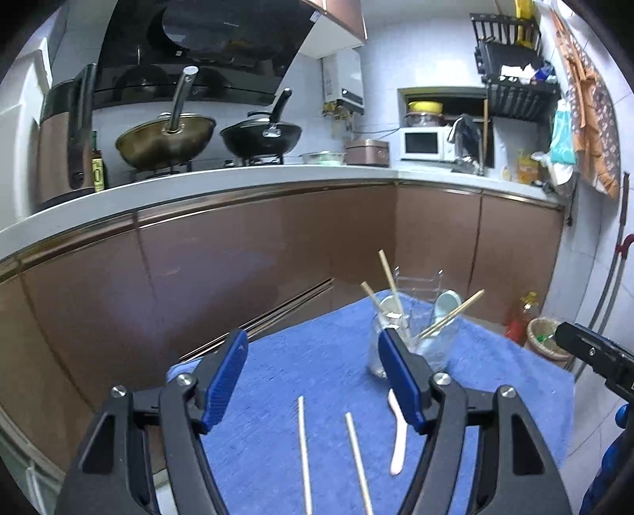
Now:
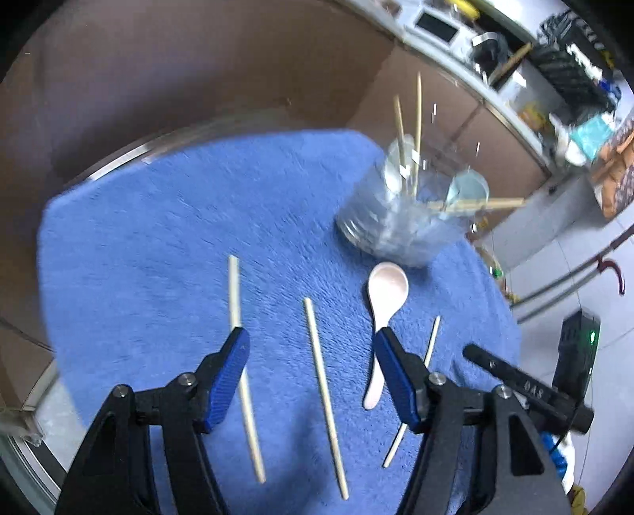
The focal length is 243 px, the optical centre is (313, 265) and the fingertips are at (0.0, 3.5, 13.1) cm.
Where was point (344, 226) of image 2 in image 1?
[371, 366]
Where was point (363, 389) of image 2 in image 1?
[389, 461]
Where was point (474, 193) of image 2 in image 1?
[452, 305]
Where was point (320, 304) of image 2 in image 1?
[357, 416]
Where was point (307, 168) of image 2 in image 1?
[345, 334]
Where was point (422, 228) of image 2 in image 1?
[421, 349]
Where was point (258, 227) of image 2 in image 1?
[313, 379]
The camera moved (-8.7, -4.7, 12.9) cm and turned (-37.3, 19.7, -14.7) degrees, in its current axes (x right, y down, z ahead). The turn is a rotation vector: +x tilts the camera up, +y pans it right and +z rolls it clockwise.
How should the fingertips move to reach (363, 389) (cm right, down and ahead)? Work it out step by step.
Match in image 1: (389, 461)
Lens distortion: too large to triangulate
Estimated depth ≈ 19.1 cm
Right of the camera ≈ 4.3 cm
Down from the camera ≈ 10.9 cm
Offset = (right, down, depth) - fingertips = (4.3, 10.9, 19.1) - (0.0, 3.5, 13.1) = (4.3, 7.4, 6.0) cm
Between the fingers? no
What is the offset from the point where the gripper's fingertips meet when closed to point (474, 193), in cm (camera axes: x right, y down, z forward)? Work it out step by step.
Match in image 1: (452, 305)
Lens distortion: too large to triangulate
Estimated depth ≈ 22.6 cm
Right of the camera ≈ 18.6 cm
Down from the camera ≈ -8.3 cm
Offset = (right, down, depth) - fingertips = (18.6, -8.3, 22.6) - (0.0, 3.5, 13.1) = (18.6, -11.8, 9.5) cm
Between the fingers? no
